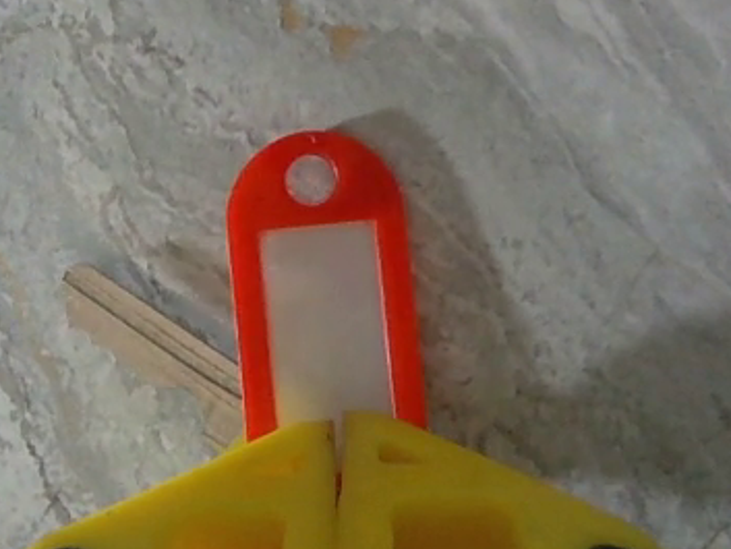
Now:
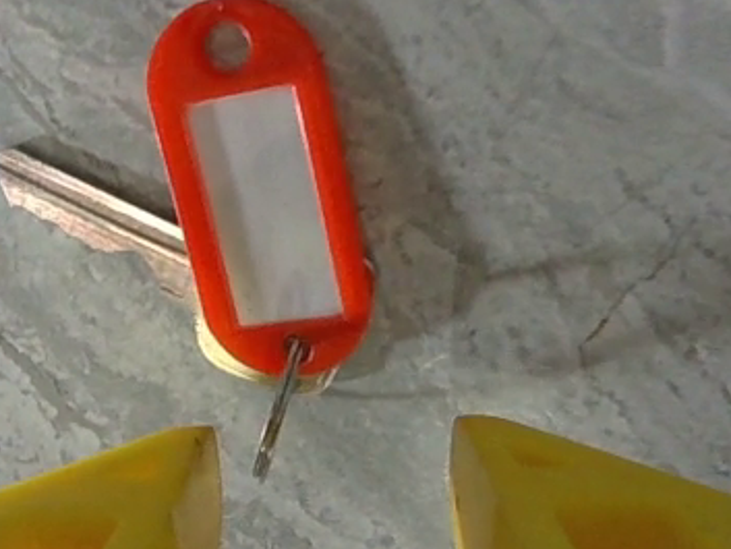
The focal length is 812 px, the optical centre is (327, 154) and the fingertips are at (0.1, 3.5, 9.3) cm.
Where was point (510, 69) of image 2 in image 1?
[607, 281]
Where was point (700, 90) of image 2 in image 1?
out of view
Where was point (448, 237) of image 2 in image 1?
[533, 447]
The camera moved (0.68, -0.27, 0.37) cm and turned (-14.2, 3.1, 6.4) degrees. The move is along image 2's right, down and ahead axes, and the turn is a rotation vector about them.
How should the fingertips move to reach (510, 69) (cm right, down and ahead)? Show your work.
Match in image 1: (607, 281)
Lens distortion: small
With the camera's turn undone = (607, 281) rotated by (14.2, -3.1, -6.4) degrees = (559, 49)
Disparity in x = 559 - 510 = 49 px
Pixels from centre = 559 - 327 = 232 px
Depth = (focal length · move right - pixels from centre · move ahead) / disparity = (812 · 0.68 - 232 · 0.37) / 49 = (552.16 - 85.84) / 49 = 466.32 / 49 = 9.5 cm
Right of the camera = (x - centre x) · depth / focal length = (510 - 327) · 9.5 / 812 = 2.1 cm
Down from the camera = (y - centre y) · depth / focal length = (69 - 154) · 9.5 / 812 = -1.0 cm
From the fingertips = (right, down, depth) - fingertips = (2.1, -1.0, 9.5) - (0.1, 3.5, 9.3) = (2.0, -4.5, 0.2) cm
Between the fingers? no
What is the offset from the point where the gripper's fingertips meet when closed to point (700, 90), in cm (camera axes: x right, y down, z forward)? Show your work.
Match in image 1: out of view, so can't triangulate
Depth by eye ≈ 9.0 cm
Right of the camera = (x - centre x) · depth / focal length = (700 - 327) · 9.0 / 812 = 4.1 cm
Down from the camera = (y - centre y) · depth / focal length = (90 - 154) · 9.0 / 812 = -0.7 cm
From the fingertips = (right, down, depth) - fingertips = (4.1, -0.7, 9.0) - (0.1, 3.5, 9.3) = (4.0, -4.2, -0.3) cm
Between the fingers? no
